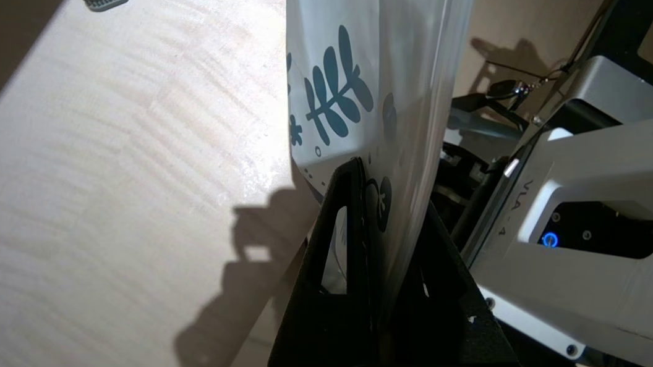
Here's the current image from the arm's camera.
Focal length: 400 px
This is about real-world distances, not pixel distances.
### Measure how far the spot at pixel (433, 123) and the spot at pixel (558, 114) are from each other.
Around 39.0 cm

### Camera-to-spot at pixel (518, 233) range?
Around 35.1 cm

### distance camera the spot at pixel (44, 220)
Around 25.3 cm

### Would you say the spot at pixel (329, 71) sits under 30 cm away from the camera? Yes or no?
Yes

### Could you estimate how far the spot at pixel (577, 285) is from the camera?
Around 24.7 cm

